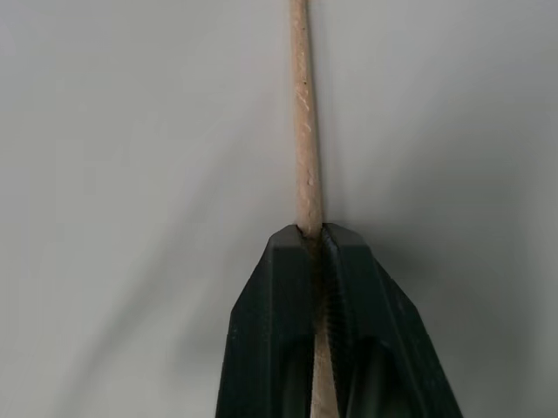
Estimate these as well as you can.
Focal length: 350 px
Locate a light-brown wooden chopstick with one point. Answer: column 302, row 112
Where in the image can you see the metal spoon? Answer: no metal spoon visible
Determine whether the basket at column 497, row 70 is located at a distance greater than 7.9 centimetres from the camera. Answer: no basket in this image
How far is the point at column 176, row 271 from where the picture was taken? (in centimetres) Round it. Say it as you would aloud. Answer: ten centimetres
